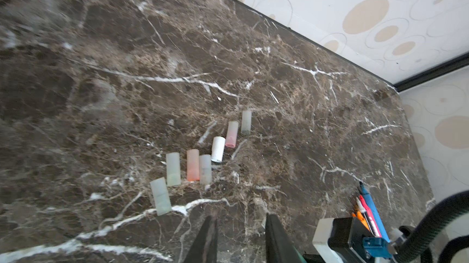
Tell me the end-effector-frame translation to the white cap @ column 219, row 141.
The gripper should go 3.0 cm left, 5.0 cm down and 15.3 cm forward.
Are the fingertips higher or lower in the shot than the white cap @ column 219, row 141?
In the shot, the fingertips appear lower than the white cap @ column 219, row 141.
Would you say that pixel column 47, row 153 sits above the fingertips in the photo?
Yep.
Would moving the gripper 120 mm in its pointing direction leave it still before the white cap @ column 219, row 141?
yep
